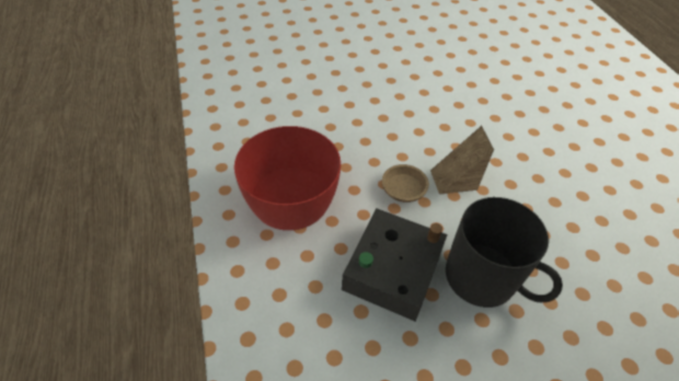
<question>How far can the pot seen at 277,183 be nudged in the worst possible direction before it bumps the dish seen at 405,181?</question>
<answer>~7.2 cm</answer>
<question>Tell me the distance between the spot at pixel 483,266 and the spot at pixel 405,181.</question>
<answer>~22.6 cm</answer>
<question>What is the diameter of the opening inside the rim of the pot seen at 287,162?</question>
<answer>~14.3 cm</answer>
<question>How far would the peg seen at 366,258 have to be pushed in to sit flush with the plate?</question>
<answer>~1.0 cm</answer>
